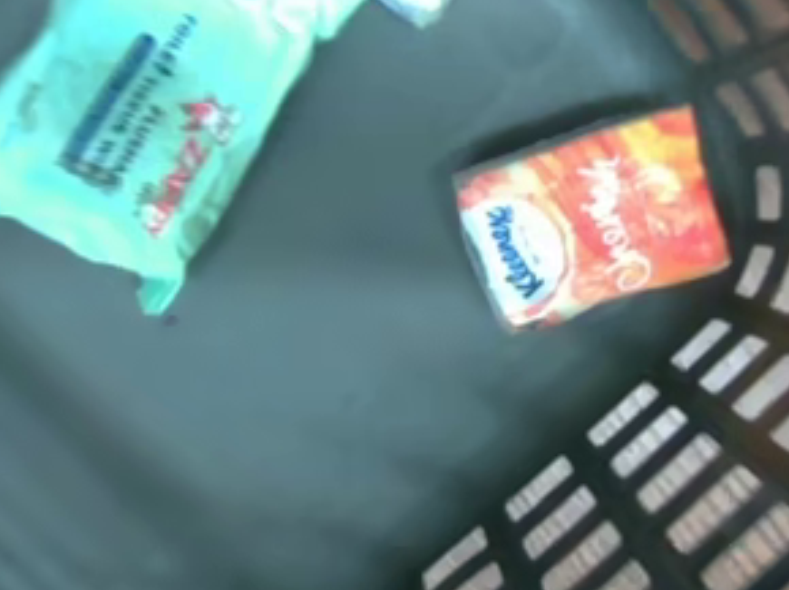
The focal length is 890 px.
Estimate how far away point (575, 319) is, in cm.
30.0
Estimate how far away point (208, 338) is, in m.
0.29
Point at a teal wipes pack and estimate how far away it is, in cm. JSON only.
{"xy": [142, 69], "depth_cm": 25.2}
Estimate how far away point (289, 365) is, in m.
0.30
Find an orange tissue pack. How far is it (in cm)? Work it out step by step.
Location: (591, 213)
Edges: (472, 255), (706, 182)
Apparent size = sqrt((706 - 472)**2 + (255 - 182)**2) = 245 px
Real size ~ 7.5 cm
Depth = focal length * real size / apparent size = 890 * 7.5 / 245 = 27.2 cm
